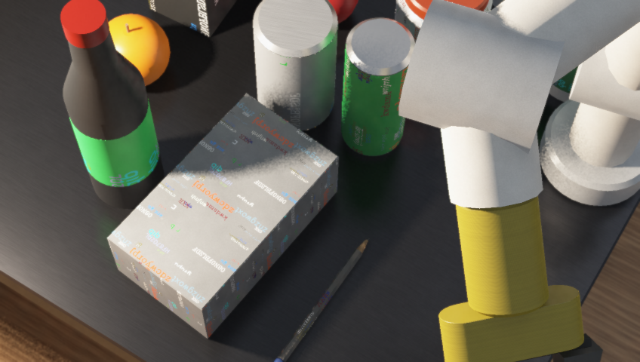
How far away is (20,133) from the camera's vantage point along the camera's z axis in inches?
39.90

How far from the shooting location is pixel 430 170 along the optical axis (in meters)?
1.00

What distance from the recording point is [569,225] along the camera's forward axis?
98.0cm

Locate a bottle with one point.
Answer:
(109, 110)

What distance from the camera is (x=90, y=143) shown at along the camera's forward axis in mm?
890

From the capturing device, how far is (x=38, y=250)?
96.4 cm

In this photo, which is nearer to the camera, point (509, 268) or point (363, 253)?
point (509, 268)

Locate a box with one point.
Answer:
(225, 214)

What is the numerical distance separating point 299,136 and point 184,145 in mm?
119

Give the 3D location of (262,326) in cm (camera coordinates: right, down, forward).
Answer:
(-4.5, 11.4, 93.6)

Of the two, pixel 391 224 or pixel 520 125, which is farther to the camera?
pixel 391 224

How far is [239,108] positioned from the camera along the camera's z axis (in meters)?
0.96

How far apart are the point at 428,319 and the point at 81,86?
0.33 m

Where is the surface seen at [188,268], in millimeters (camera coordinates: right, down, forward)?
(-99, 65, 891)

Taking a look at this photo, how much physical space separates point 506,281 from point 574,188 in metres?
0.31

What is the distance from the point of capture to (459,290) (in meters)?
0.95

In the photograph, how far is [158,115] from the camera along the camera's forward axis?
102.4 centimetres

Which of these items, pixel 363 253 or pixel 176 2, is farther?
pixel 176 2

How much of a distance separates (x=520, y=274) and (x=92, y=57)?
330 mm
